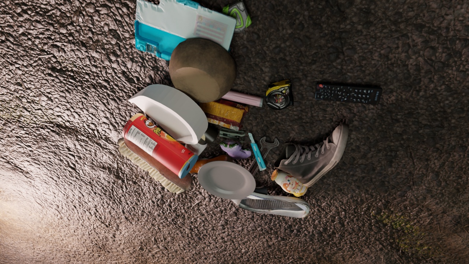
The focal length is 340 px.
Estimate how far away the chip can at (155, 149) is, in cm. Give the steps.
Edges: (127, 121), (190, 169)
True span across the view ≈ 23.0 cm
Span in pixels = √((190 − 127)² + (169 − 121)²) = 79 px
Depth = focal length × true span ÷ span in pixels = 340 × 23.0 ÷ 79 = 99.0 cm
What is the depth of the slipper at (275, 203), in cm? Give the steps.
Edges: (231, 200), (309, 210)
True span across the view ≈ 25.2 cm
Span in pixels = √((309 − 231)² + (210 − 200)²) = 79 px
Depth = focal length × true span ÷ span in pixels = 340 × 25.2 ÷ 79 = 108.5 cm
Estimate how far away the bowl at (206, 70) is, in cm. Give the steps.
Edges: (168, 70), (236, 70)
True span across the view ≈ 15.8 cm
Span in pixels = 236 − 168 = 68 px
Depth = focal length × true span ÷ span in pixels = 340 × 15.8 ÷ 68 = 79.0 cm
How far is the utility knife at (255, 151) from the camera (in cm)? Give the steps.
Edges: (249, 132), (263, 170)
True span across the view ≈ 11.9 cm
Span in pixels = √((263 − 249)² + (170 − 132)²) = 40 px
Depth = focal length × true span ÷ span in pixels = 340 × 11.9 ÷ 40 = 101.2 cm
